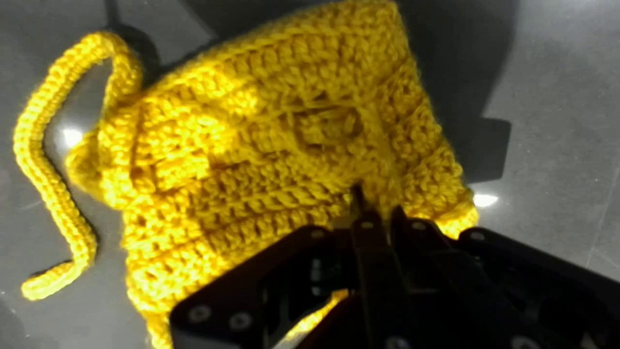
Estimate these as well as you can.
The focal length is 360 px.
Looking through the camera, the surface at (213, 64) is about 15.6 cm away.
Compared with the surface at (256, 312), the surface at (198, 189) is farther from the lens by 7.9 cm.
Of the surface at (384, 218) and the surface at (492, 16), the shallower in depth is the surface at (384, 218).
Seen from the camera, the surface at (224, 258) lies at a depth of 16.2 cm.
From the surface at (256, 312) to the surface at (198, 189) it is 9.3 cm.
